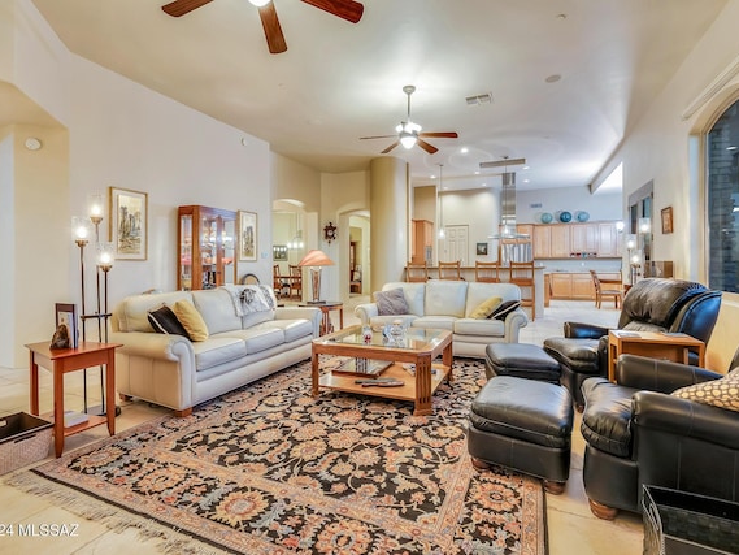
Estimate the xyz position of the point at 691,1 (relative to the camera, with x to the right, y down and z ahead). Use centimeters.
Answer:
(279, -238, 308)

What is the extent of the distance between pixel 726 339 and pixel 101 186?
663cm

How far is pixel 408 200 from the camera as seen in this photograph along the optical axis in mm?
8472

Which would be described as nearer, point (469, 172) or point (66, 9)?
point (66, 9)

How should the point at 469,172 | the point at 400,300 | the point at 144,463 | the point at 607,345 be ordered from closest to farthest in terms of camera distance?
the point at 144,463 < the point at 607,345 < the point at 400,300 < the point at 469,172

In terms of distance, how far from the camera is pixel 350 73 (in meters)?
4.35

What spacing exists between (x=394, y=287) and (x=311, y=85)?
114 inches

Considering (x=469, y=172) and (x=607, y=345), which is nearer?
(x=607, y=345)

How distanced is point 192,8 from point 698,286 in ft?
13.9

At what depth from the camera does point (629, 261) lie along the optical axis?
636cm

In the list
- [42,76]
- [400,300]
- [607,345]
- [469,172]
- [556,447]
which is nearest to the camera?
[556,447]

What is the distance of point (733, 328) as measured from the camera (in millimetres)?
3132

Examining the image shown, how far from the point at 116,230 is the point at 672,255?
22.2ft

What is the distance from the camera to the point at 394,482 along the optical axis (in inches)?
78.2

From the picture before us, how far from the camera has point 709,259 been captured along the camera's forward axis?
3700mm

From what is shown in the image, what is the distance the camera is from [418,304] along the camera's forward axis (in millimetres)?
5142

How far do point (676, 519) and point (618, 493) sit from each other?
1.06 ft

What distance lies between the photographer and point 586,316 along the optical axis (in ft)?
25.5

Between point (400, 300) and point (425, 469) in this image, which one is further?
point (400, 300)

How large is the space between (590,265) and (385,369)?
976 cm

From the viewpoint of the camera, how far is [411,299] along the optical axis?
518cm

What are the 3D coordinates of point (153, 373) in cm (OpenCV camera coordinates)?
(-167, 75, 293)

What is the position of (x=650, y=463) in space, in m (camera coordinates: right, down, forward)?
(1.18, 0.78, 1.51)
